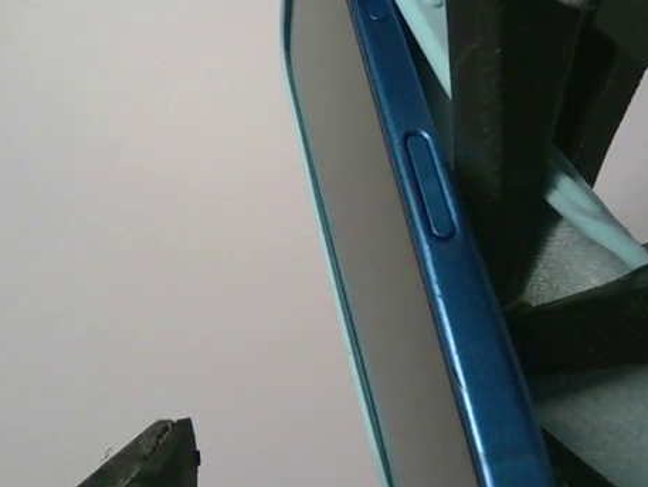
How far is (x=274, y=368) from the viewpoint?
425 millimetres

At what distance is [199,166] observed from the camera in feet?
1.38

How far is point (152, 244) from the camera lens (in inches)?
16.99

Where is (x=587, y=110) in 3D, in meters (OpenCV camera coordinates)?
(0.039, -0.019, 0.089)

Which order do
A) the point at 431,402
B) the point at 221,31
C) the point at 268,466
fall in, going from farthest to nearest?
the point at 268,466 > the point at 221,31 > the point at 431,402

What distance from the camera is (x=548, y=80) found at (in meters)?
0.07

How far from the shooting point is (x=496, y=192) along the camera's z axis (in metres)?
0.08

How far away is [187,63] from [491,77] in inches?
14.74

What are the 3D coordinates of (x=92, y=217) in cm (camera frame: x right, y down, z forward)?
(-16.4, -1.8, 43.6)

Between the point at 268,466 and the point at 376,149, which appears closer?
the point at 376,149

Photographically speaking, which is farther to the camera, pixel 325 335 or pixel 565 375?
pixel 325 335

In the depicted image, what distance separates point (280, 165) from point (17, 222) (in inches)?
7.89

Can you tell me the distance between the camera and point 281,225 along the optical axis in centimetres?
41.5

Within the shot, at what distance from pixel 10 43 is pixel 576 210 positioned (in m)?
0.45

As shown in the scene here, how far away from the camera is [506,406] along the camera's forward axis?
72 millimetres

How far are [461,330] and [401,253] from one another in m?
0.02

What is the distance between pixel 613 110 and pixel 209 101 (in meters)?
0.35

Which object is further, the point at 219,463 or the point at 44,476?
the point at 44,476

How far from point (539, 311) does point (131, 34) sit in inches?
15.66

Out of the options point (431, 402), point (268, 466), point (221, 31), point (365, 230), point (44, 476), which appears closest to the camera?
point (431, 402)

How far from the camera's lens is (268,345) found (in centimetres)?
42.3

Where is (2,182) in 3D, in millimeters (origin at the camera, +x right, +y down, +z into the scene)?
(-234, -44, 444)

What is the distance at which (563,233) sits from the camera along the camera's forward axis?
0.09m
